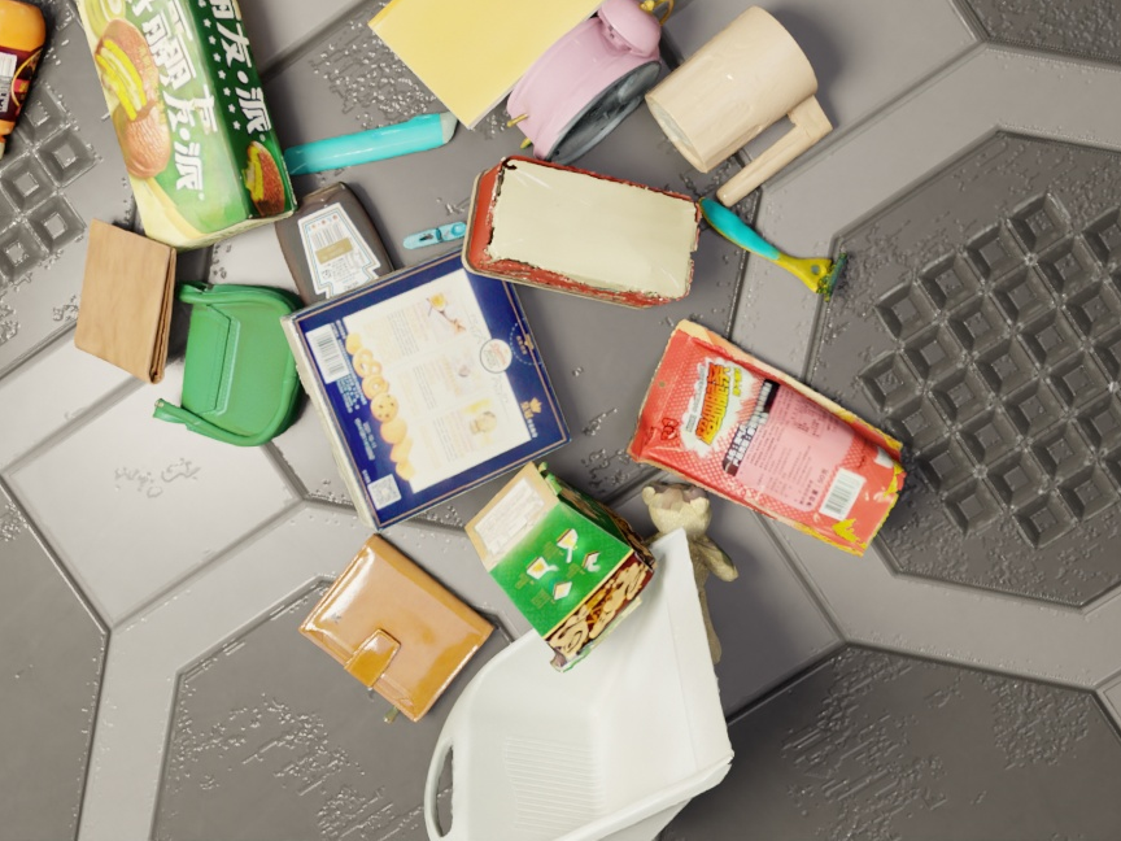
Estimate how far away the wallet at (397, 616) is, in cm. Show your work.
Edges: (335, 579), (457, 676)
Physical size across the view ≈ 13.2 cm
Size in pixels = √((457 - 335)² + (676 - 579)²) = 156 px
Focal length ≈ 1190 px
Depth = focal length · physical size / size in pixels = 1190 · 13.2 / 156 = 100.7 cm
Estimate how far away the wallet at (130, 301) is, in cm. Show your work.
Edges: (136, 233), (117, 368)
Physical size across the view ≈ 11.1 cm
Size in pixels = √((136 - 117)² + (368 - 233)²) = 136 px
Depth = focal length · physical size / size in pixels = 1190 · 11.1 / 136 = 97.1 cm
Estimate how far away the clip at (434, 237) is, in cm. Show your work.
Edges: (402, 243), (466, 228)
Physical size across the view ≈ 5.3 cm
Size in pixels = √((466 - 402)² + (243 - 228)²) = 66 px
Depth = focal length · physical size / size in pixels = 1190 · 5.3 / 66 = 95.6 cm
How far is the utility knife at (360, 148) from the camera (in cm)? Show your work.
Edges: (285, 162), (457, 125)
Physical size across the view ≈ 14.4 cm
Size in pixels = √((457 - 285)² + (162 - 125)²) = 176 px
Depth = focal length · physical size / size in pixels = 1190 · 14.4 / 176 = 97.4 cm
